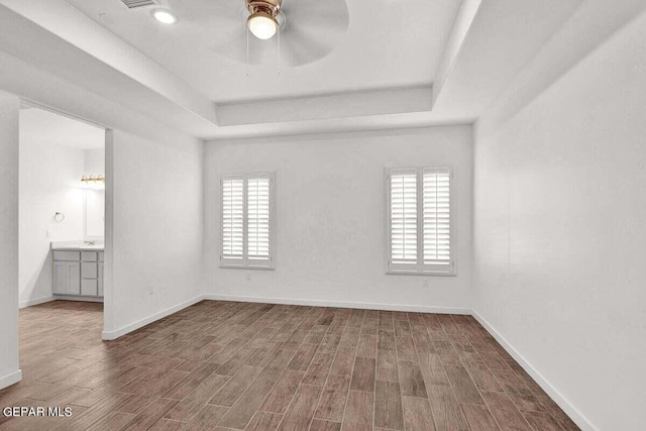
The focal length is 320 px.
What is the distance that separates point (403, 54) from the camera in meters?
3.11

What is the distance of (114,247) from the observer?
142 inches

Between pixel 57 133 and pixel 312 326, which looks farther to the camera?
pixel 57 133

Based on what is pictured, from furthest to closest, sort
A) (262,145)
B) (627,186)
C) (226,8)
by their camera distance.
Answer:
(262,145)
(226,8)
(627,186)

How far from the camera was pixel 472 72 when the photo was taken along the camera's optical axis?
9.23ft

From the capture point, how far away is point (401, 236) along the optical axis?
4.54m

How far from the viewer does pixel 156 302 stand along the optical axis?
426 centimetres

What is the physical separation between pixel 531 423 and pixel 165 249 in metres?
4.29

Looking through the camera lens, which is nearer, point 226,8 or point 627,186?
point 627,186

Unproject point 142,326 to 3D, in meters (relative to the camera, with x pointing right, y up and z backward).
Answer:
(-2.22, -1.37, -3.97)

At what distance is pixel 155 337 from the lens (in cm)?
359

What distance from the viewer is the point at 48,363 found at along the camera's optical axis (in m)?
2.94

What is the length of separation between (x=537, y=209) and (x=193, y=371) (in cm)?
322

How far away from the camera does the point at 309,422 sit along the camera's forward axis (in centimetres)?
209

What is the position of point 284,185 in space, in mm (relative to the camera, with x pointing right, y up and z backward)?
(-601, 469, -4988)

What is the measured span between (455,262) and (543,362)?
1970mm

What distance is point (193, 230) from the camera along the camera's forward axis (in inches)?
197

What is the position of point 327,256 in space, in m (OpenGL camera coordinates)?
(0.07, -0.62, -4.84)

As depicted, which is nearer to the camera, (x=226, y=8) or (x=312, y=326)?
(x=226, y=8)

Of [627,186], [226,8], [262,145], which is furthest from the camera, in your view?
[262,145]

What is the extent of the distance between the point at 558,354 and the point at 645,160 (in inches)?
57.9

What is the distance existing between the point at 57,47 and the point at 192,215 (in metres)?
2.91

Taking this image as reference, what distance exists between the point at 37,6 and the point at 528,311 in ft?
14.0
